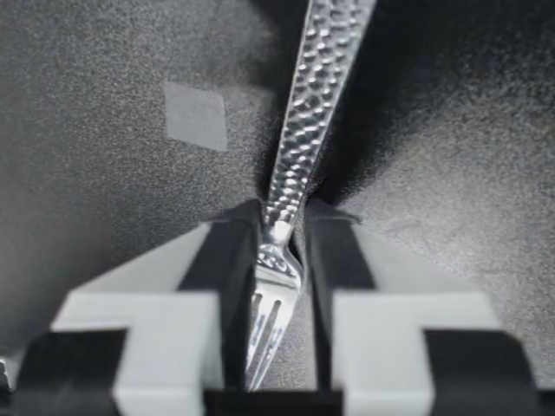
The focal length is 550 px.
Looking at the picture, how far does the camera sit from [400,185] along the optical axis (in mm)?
136

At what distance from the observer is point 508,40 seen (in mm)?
104

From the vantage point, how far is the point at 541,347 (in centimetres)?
15.7

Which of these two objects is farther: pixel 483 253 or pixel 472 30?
pixel 483 253

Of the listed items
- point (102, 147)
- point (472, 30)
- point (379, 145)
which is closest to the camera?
point (472, 30)

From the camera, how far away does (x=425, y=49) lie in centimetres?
11.0

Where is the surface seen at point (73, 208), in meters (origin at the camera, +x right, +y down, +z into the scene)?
(-0.067, -0.003, 0.184)

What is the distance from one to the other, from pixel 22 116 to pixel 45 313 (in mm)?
117

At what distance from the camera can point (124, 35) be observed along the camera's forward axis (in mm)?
131

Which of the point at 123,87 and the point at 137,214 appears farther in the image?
the point at 137,214

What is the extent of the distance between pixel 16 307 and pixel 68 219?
0.091 m

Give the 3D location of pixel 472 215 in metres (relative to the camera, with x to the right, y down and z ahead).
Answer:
(0.048, 0.000, 0.135)

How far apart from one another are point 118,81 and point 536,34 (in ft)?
0.317

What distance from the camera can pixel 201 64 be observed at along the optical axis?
0.129 m

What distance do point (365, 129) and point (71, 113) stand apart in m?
0.083

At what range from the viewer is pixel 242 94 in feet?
0.429

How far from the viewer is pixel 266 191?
0.145m

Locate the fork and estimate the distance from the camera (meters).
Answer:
[303, 146], 0.126 meters
